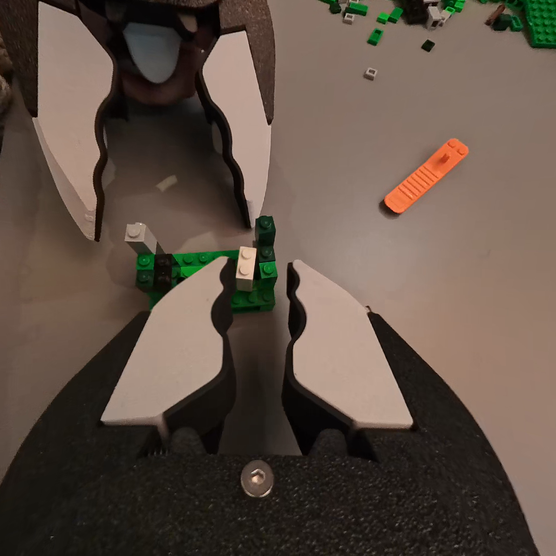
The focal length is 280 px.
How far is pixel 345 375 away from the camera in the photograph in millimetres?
73

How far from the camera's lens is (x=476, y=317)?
17.4 centimetres

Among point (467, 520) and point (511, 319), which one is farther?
point (511, 319)

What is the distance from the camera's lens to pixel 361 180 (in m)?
0.200

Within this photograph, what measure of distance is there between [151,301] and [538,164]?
0.281 metres

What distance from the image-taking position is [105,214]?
170 mm

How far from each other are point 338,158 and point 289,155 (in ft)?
0.114

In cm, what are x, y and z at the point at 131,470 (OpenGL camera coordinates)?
(-2.6, -3.4, -4.8)

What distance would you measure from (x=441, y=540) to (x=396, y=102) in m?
0.262

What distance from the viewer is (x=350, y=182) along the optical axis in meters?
0.198

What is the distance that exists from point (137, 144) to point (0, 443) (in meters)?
0.186

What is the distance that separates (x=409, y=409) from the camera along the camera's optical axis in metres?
0.067

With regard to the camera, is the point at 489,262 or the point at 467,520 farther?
the point at 489,262

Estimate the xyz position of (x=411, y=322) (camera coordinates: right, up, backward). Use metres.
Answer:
(0.077, -0.026, -0.169)

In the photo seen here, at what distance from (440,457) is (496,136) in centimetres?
25.4

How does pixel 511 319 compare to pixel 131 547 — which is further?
pixel 511 319

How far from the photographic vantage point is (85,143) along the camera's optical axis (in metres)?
0.121

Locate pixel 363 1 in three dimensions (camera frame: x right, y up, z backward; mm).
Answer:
(75, 247, -264)

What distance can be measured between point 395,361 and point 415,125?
20.9 centimetres

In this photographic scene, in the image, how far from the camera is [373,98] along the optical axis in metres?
0.226

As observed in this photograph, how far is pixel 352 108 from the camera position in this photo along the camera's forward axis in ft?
0.724
